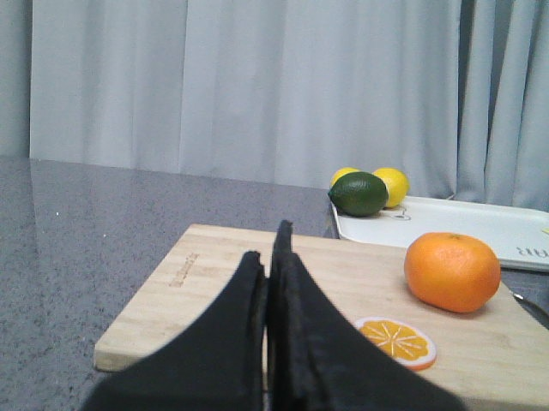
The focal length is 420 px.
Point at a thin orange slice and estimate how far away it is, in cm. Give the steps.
Position in the image: (395, 341)
Endpoints: (365, 317), (433, 362)
Span in pixels = sqrt((433 - 365)^2 + (362 - 317)^2) = 82 px
Real span: about 5.7 cm
Depth = focal length * real span / span in pixels = 420 * 5.7 / 82 = 29.2 cm
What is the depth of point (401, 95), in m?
0.759
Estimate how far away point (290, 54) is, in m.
0.754
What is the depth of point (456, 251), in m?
0.340
